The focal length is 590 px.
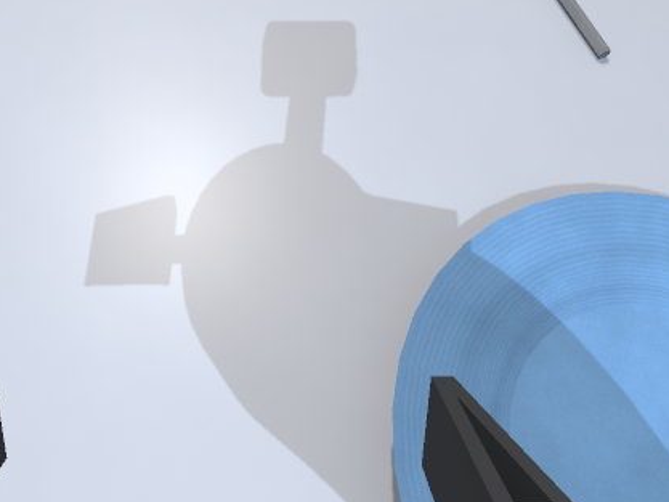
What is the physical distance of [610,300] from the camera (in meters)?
0.256

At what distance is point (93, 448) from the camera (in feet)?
0.651

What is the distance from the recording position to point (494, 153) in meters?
0.288

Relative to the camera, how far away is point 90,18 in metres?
0.287

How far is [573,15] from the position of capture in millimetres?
335

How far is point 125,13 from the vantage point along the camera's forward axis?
11.48 inches
